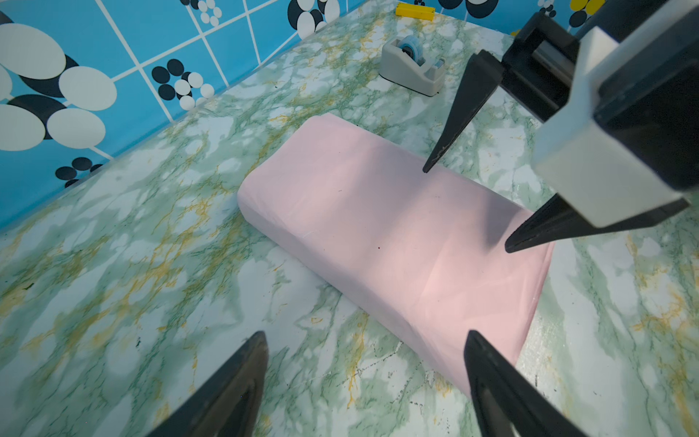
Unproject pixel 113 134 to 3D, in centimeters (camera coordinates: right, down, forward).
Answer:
(-39.0, -10.4, 38.4)

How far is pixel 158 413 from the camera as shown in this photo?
0.217 meters

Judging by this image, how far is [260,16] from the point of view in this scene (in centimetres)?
48.6

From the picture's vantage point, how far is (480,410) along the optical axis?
83 mm

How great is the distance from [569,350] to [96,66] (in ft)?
2.168

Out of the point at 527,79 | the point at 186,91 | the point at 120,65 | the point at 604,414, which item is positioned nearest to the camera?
the point at 527,79

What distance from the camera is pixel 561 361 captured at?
233 millimetres

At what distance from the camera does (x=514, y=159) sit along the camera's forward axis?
0.363m

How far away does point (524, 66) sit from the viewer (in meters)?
0.153

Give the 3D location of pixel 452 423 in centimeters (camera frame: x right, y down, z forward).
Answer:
(7.9, 17.6, 21.1)

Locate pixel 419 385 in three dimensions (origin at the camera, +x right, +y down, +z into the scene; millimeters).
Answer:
(54, 155, 224)

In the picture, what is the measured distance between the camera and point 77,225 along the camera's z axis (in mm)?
317

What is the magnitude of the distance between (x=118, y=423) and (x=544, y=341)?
398 millimetres

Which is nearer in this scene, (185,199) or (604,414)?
(604,414)

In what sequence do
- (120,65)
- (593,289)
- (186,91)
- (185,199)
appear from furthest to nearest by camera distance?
(186,91) → (120,65) → (185,199) → (593,289)

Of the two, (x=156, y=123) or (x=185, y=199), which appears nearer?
(x=185, y=199)

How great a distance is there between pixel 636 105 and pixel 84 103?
0.553m

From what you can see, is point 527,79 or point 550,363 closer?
point 527,79

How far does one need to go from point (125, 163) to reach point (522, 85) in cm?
51.3

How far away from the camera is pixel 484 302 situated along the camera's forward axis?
188 millimetres

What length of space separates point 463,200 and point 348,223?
0.365 feet

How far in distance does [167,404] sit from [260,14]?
1.922ft

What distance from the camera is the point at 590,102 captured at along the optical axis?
2.92 inches
